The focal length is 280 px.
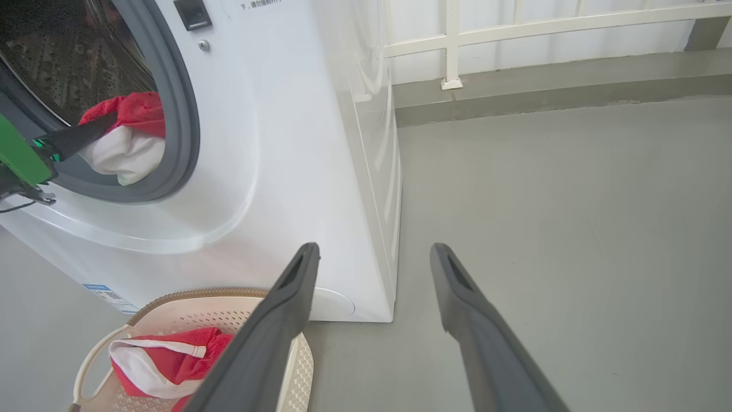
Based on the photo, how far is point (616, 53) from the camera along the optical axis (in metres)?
0.983

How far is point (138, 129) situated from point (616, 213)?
834 mm

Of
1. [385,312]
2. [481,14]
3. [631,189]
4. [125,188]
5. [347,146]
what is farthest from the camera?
[481,14]

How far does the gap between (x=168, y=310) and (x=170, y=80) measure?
1.213 ft

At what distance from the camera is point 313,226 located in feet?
1.068

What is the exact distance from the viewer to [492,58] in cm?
107.0

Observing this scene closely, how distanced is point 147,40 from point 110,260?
0.381 metres

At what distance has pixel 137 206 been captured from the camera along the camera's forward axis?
36.8cm

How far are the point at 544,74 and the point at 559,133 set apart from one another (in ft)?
1.028

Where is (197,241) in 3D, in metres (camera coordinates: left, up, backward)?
(0.232, -0.017, -0.384)

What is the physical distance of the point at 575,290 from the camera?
0.475 metres

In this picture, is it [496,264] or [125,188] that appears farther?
[496,264]

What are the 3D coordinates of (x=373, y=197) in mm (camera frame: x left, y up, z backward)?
(-9, 38, -332)

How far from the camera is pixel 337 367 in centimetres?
46.0

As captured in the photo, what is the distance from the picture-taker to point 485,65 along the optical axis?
1.088 meters

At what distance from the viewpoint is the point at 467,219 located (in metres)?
0.651

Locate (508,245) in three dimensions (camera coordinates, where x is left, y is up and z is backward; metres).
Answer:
(-0.290, -0.032, -0.574)

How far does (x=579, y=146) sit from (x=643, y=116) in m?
0.268

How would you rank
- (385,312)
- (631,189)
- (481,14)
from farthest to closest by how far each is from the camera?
1. (481,14)
2. (631,189)
3. (385,312)

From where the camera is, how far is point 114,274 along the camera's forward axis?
47.1cm

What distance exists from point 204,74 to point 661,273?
0.714 meters

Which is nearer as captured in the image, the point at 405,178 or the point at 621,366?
the point at 621,366

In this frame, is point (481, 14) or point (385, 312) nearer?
point (385, 312)
